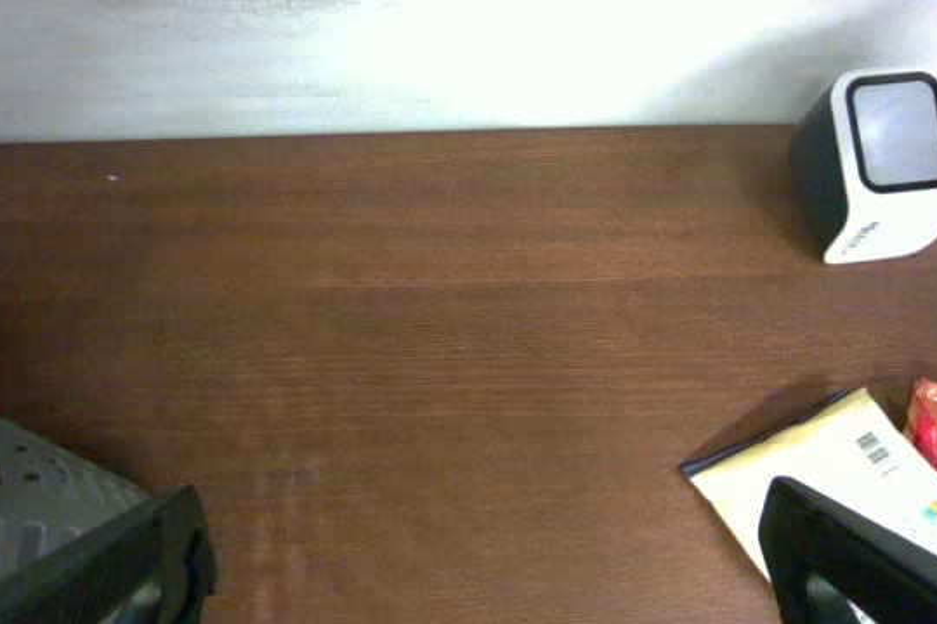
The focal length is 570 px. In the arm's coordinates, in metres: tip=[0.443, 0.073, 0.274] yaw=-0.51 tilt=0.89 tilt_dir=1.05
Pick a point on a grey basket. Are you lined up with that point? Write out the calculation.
Grey basket: at (21, 494)
Where the gripper would land, going straight down: (480, 558)
Offset right in the image: about -0.179 m
Offset up in the image: about 0.017 m
Image right, in the arm's axes = (cos(yaw), sin(yaw)) = (cos(-0.51), sin(-0.51)) = (0.873, -0.488)
Image up, in the arm's axes = (-sin(yaw), cos(yaw)) = (0.488, 0.873)
Move = offset right * image right + offset up * image up = -0.179 * (0.873, -0.488) + 0.017 * (0.488, 0.873) = (-0.148, 0.102) m
New position = tip + move = (0.443, 0.073) + (-0.148, 0.102) = (0.295, 0.175) m
Length of the move = sqrt((-0.148)^2 + 0.102^2) = 0.180 m
Lined up (within 0.02 m)? 0.180 >= 0.02, so no
